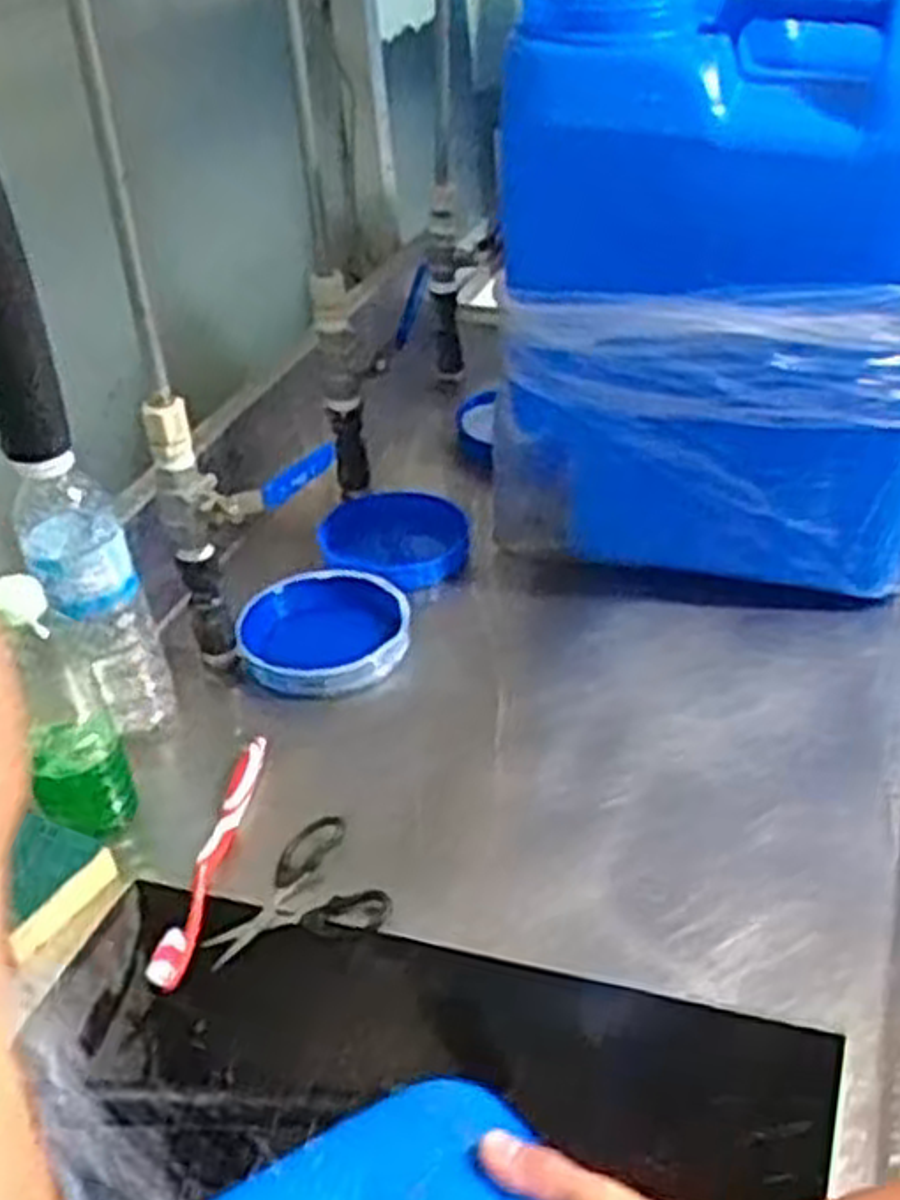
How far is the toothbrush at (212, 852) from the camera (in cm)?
73.2
